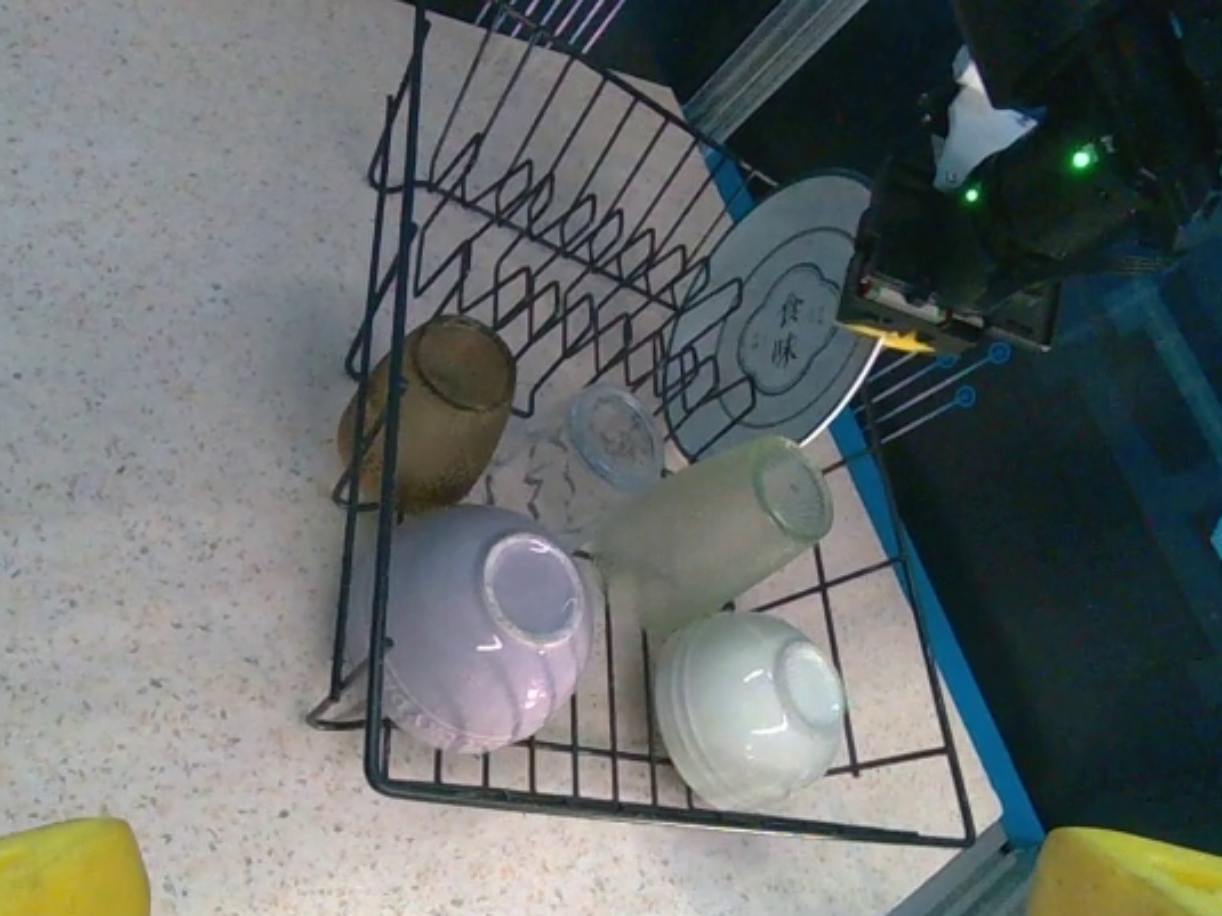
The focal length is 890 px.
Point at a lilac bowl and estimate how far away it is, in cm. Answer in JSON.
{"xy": [485, 629], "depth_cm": 35.8}
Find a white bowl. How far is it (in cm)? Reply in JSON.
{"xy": [752, 706], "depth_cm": 45.0}
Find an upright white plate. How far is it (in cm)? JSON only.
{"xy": [782, 320], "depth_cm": 53.9}
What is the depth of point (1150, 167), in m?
0.306
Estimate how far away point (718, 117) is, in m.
0.851
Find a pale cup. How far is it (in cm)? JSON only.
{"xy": [713, 521], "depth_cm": 43.5}
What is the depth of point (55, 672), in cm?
33.6
